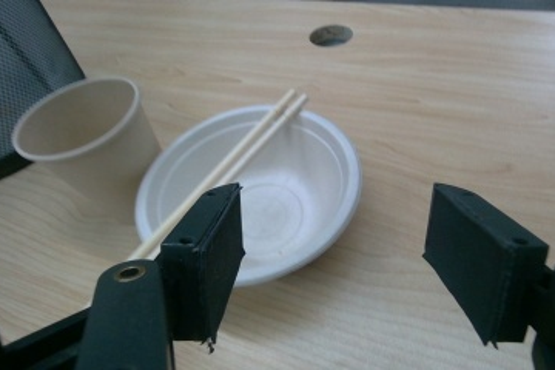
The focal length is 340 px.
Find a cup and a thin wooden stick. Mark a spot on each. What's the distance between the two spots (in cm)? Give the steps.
Cup: at (82, 133), depth ~ 23.6 cm
Thin wooden stick: at (258, 133), depth ~ 23.5 cm
Offset in the image plane ~ 12.5 cm
Depth offset = 23.6 - 23.5 = 0.1 cm
Straight-line distance = sqrt(offset in the image plane**2 + depth offset**2) = sqrt(12.5**2 + 0.1**2) = 12.5 cm
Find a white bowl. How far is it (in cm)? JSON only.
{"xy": [298, 181], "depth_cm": 25.3}
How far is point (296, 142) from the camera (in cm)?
24.3
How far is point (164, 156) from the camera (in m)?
0.223
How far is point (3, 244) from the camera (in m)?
0.254
